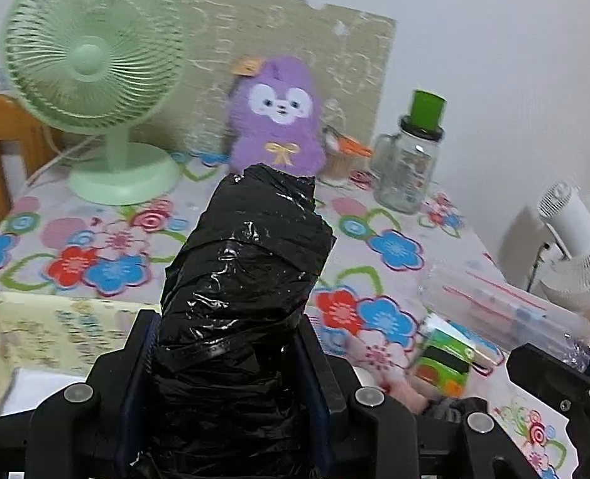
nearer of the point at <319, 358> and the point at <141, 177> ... The point at <319, 358>
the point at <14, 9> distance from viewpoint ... 11 inches
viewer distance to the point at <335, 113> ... 25 inches
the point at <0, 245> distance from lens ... 15 inches
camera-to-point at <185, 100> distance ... 23 inches
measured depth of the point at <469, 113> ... 27 inches
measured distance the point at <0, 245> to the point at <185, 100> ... 15 inches
